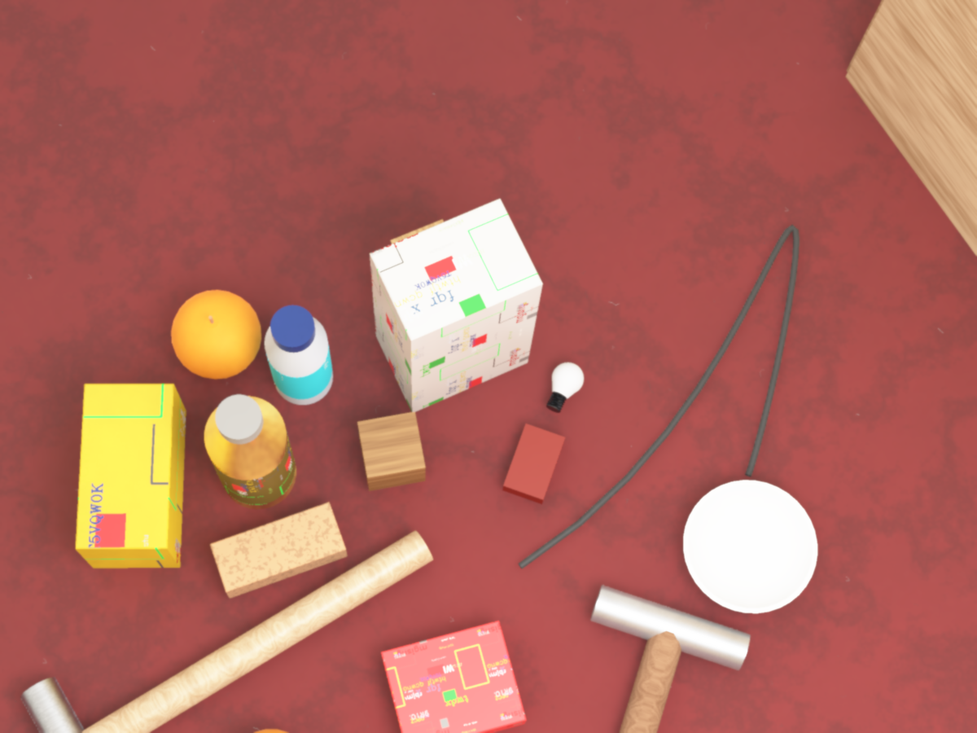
Before I do anything, I need to know how wide the block at (x=533, y=463) is. 0.03 m.
Estimate the actual length of the block at (x=533, y=463). 0.05 m.
